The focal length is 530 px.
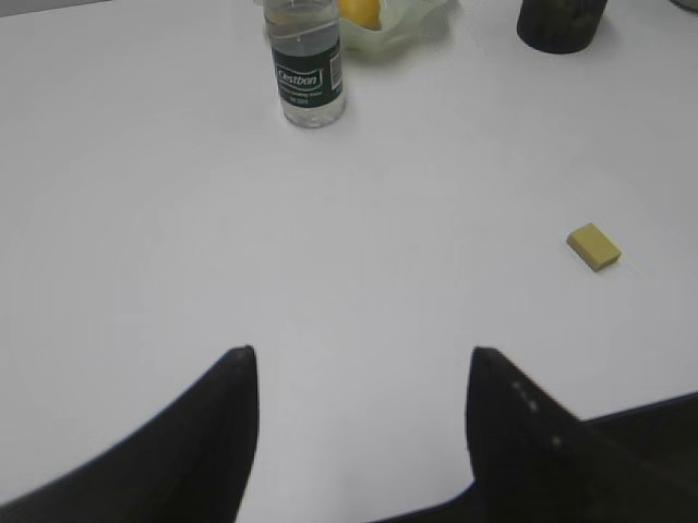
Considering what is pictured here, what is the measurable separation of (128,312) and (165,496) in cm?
34.4

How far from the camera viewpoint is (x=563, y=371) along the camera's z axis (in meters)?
0.350

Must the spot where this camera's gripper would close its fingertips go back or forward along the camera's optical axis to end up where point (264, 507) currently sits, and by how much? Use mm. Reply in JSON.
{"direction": "forward", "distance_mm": 188}

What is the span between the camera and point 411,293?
386mm

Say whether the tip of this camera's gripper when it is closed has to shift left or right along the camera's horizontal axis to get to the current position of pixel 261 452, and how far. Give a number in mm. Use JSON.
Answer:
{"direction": "left", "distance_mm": 55}

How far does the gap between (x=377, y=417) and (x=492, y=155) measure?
24.8 cm

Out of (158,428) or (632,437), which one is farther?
(632,437)

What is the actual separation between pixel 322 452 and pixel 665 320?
0.247m

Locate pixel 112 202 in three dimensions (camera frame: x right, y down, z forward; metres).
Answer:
(-0.194, -0.033, 0.444)

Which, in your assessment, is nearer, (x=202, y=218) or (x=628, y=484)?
(x=628, y=484)

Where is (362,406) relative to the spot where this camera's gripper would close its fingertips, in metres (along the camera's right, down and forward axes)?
(0.006, 0.073, 0.219)

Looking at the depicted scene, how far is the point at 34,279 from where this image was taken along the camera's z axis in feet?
1.320

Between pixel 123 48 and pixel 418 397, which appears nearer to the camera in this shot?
pixel 418 397

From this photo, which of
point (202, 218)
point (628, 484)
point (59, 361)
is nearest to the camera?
point (628, 484)

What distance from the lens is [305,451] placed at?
32.5 centimetres

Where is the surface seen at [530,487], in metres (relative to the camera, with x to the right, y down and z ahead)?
(0.028, 0.038, 0.083)

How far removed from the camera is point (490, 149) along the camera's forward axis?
46.7cm

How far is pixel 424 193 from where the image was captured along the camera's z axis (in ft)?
1.444

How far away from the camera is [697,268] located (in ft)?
1.284

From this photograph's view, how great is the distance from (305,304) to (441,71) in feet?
0.940

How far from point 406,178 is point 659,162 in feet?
0.693

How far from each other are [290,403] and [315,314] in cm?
6.5

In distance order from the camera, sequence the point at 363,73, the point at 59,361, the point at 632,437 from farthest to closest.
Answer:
1. the point at 363,73
2. the point at 59,361
3. the point at 632,437

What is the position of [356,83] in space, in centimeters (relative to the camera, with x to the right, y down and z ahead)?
(0.7, -15.5, 52.5)

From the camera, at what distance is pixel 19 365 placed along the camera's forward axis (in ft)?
1.191

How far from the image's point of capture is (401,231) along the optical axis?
0.418 metres

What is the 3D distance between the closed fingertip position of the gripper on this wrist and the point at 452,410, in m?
0.237
